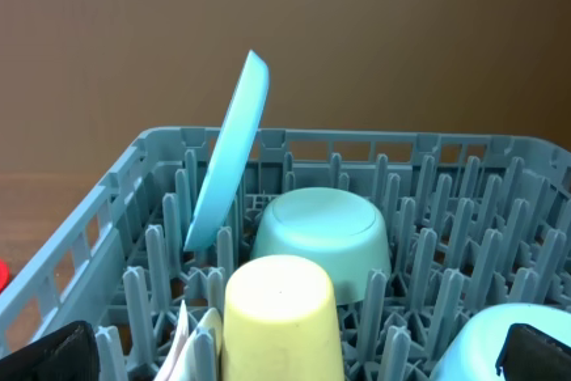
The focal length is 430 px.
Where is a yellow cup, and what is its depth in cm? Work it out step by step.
Position in the image: (283, 380)
Edges: (223, 340), (340, 338)
Apparent span = √((340 - 223)² + (340 - 338)²) = 117 px
Physical span ≈ 6.2 cm
Depth = focal length · physical span / apparent span = 430 · 6.2 / 117 = 22.8 cm
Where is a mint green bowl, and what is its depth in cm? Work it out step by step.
Position in the image: (321, 225)
Edges: (268, 206), (389, 272)
Apparent span = √((389 - 268)² + (272 - 206)²) = 138 px
Physical span ≈ 11.0 cm
Depth = focal length · physical span / apparent span = 430 · 11.0 / 138 = 34.3 cm
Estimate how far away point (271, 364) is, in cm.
20.8
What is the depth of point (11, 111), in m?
0.570
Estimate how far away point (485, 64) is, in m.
0.595
